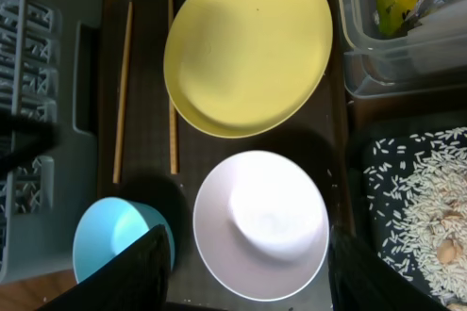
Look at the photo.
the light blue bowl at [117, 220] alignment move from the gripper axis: left: 151 millimeters, then down: 164 millimeters
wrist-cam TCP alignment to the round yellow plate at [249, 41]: right: 3 millimeters, then up: 32 millimeters
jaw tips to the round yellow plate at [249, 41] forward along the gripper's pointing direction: 263 millimeters
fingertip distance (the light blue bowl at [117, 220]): 308 millimeters
